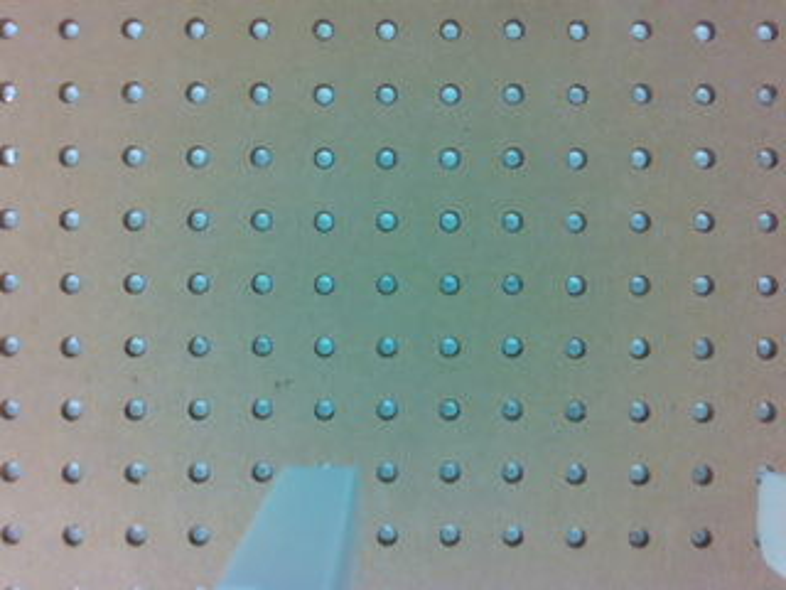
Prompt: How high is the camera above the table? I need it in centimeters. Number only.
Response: 30.5

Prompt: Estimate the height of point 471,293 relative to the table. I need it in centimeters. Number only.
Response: 0.0

